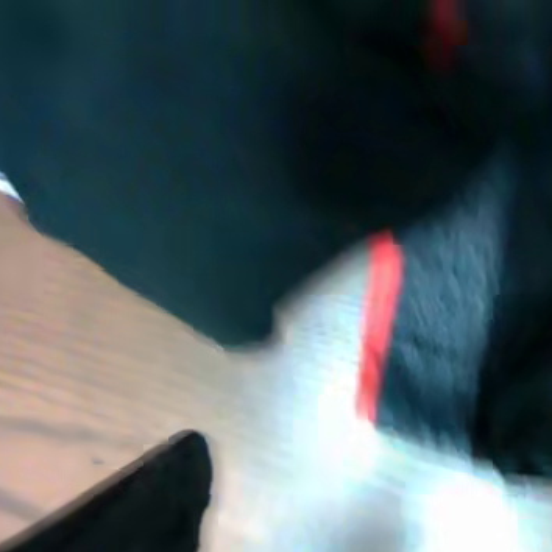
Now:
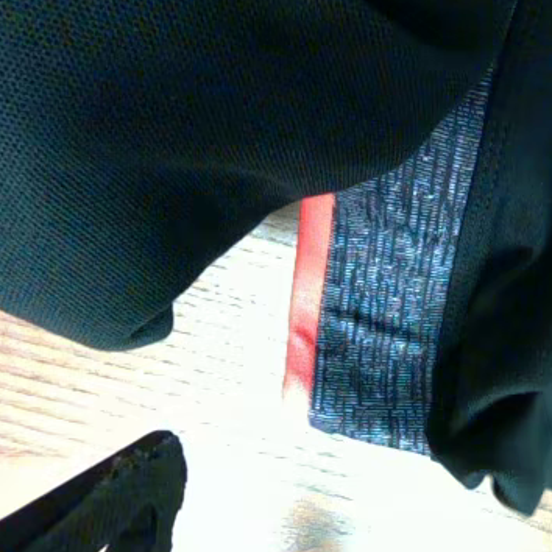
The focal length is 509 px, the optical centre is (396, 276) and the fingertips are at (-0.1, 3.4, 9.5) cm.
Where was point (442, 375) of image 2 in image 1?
[482, 388]
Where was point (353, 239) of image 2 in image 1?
[414, 279]
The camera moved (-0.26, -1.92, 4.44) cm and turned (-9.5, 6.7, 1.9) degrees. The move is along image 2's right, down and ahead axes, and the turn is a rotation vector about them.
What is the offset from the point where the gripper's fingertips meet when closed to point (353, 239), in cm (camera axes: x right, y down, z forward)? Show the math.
Same point in image 1: (414, 279)
Lens distortion: small
Without the rotation = (414, 279) rotated by (9.5, -6.7, -1.9) degrees = (353, 194)
Disparity in y = 194 - 239 = -45 px
Pixels from centre = 194 - 276 = -82 px
Depth = (focal length × move down - pixels from centre × move ahead) / disparity = (509 × (-1.92) - (-82) × 4.44) / (-45) = (-977.28 - (-364.08)) / (-45) = -613.2 / (-45) = 13.6 cm
Right of the camera = (x - centre x) × depth / focal length = (353 - 396) × 13.6 / 509 = -1.1 cm
Down from the camera = (y - centre y) × depth / focal length = (239 - 276) × 13.6 / 509 = -1.0 cm
From the fingertips = (right, down, depth) - fingertips = (-1.1, -1.0, 13.6) - (-0.1, 3.4, 9.5) = (-1.0, -4.4, 4.1) cm
Between the fingers? no
